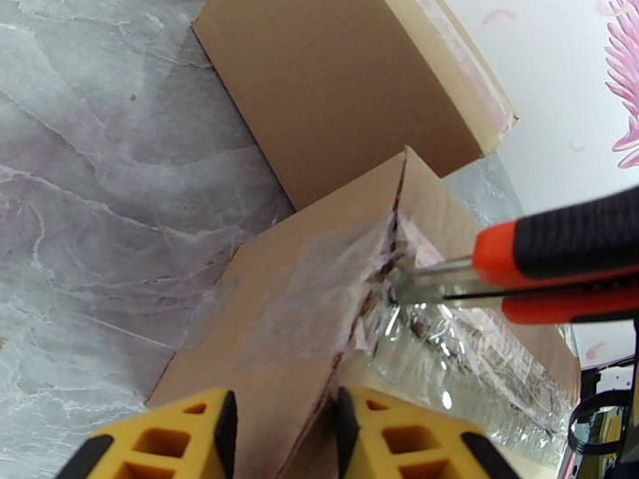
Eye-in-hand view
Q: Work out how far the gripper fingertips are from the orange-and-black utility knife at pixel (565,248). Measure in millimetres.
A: approximately 73 millimeters
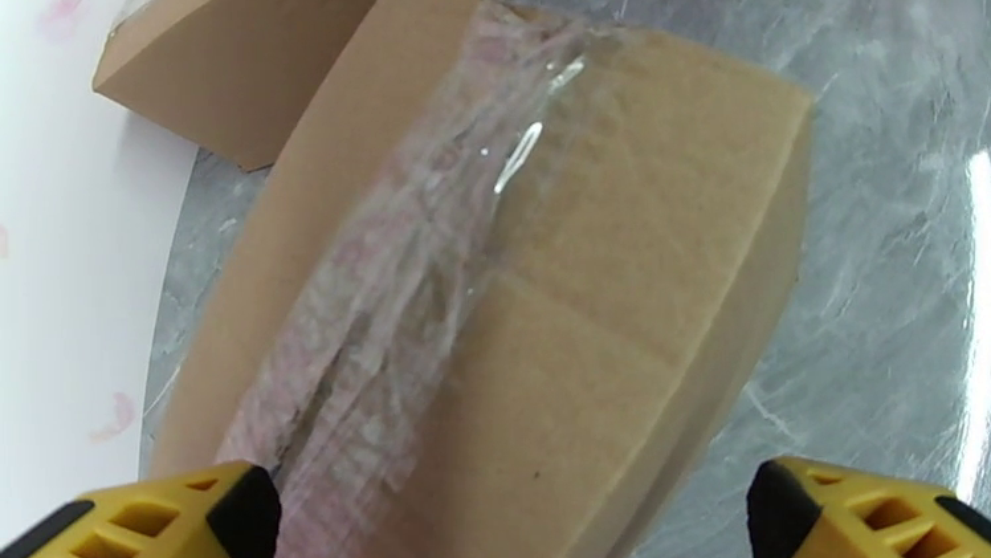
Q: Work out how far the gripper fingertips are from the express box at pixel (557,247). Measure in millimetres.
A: approximately 49 millimeters
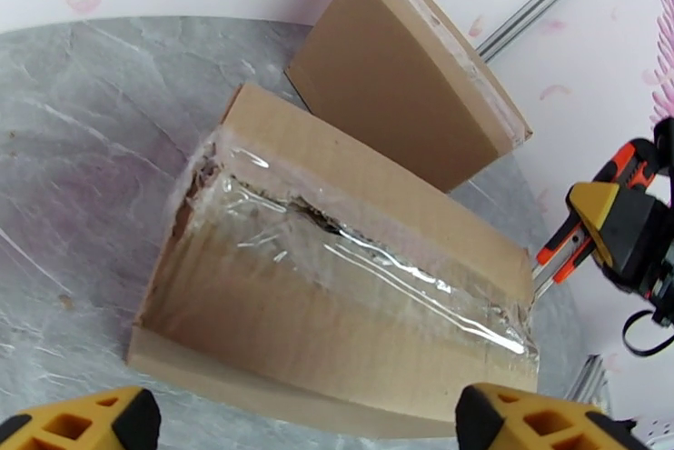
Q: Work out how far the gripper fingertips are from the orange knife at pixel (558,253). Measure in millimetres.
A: approximately 234 millimeters
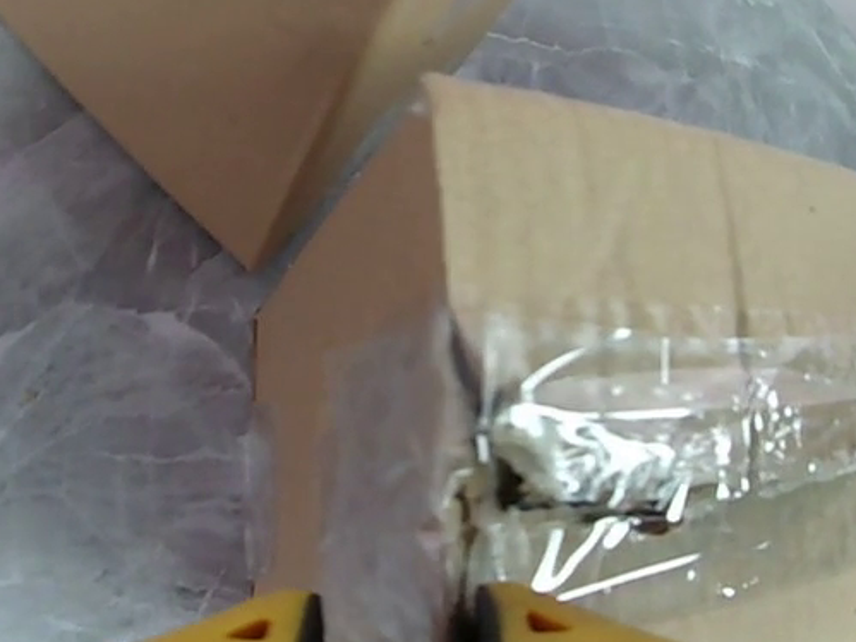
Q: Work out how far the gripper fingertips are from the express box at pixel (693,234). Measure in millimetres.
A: approximately 85 millimeters
